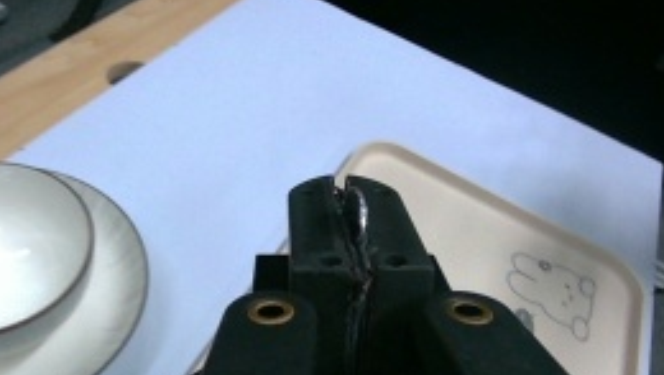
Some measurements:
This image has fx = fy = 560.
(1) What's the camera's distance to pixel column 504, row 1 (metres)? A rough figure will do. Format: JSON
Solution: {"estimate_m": 1.16}
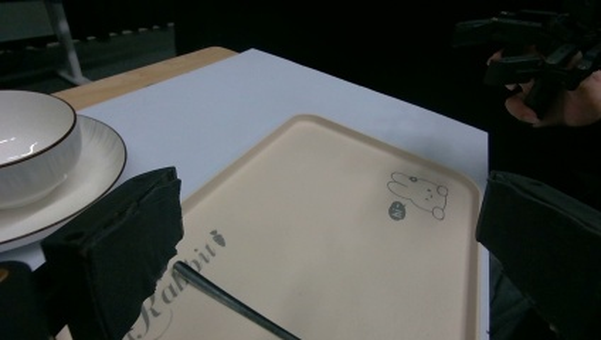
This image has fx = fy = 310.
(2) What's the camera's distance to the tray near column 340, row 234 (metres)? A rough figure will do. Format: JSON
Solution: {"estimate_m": 0.30}
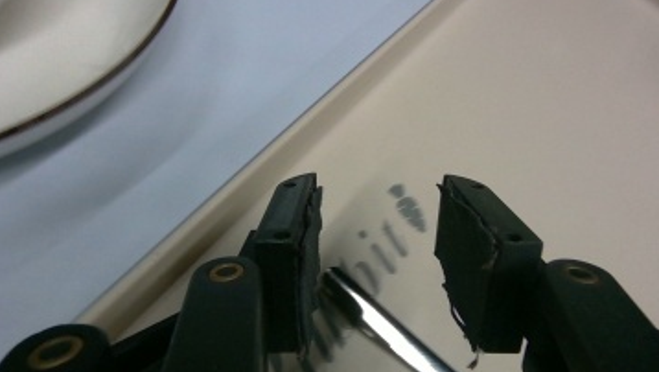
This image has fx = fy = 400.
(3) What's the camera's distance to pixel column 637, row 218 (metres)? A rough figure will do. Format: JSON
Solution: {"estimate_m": 0.17}
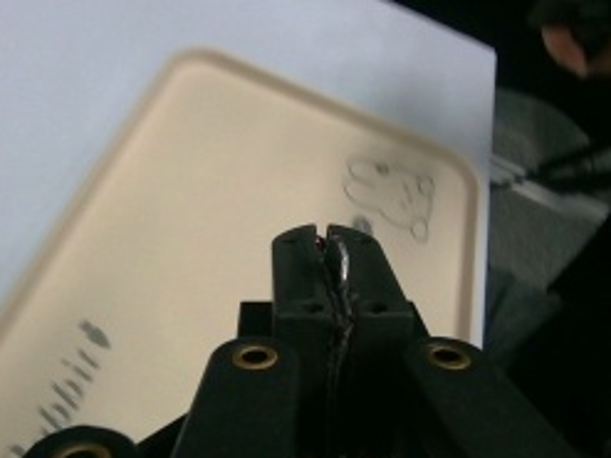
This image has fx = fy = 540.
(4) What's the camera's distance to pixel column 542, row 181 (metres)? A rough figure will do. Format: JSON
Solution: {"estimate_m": 1.61}
